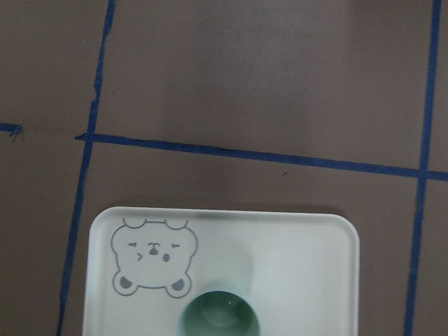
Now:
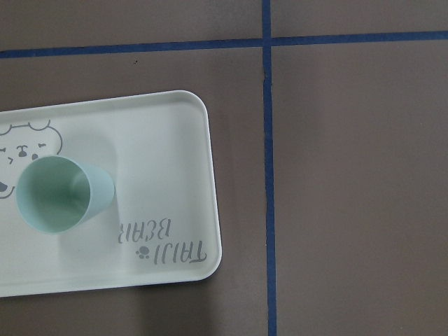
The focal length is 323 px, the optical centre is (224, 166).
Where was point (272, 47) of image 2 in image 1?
[428, 181]
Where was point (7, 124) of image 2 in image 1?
[142, 219]
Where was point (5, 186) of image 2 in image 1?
[130, 283]
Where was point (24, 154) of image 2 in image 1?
[155, 252]
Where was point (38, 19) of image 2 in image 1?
[188, 114]
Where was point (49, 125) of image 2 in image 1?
[186, 226]
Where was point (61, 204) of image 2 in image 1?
[197, 319]
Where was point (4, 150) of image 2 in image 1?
[135, 244]
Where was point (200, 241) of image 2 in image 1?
out of view
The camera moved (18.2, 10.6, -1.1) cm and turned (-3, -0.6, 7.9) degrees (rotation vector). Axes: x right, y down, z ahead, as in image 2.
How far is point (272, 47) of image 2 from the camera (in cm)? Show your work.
In image 1: (428, 181)
Lens distortion: small
With the camera's turn undone = (428, 181) rotated by (3, 0.6, -7.9) degrees = (432, 136)
Disparity in x = 432 − 272 = 160 px
Pixels from centre = 432 − 224 = 208 px
Depth = (focal length × move right − pixels from centre × move ahead) / disparity = (323 × 18.2 − 208 × (-1.1)) / 160 = (5878.6 − (-228.8)) / 160 = 6107.4 / 160 = 38.2 cm
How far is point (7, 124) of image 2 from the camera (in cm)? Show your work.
In image 1: (142, 219)
Lens distortion: small
With the camera's turn undone = (142, 219) rotated by (3, 0.6, -7.9) degrees = (153, 212)
Disparity in x = 153 − 7 = 146 px
Pixels from centre = 153 − 224 = -71 px
Depth = (focal length × move right − pixels from centre × move ahead) / disparity = (323 × 18.2 − (-71) × (-1.1)) / 146 = (5878.6 − 78.1) / 146 = 5800.5 / 146 = 39.7 cm
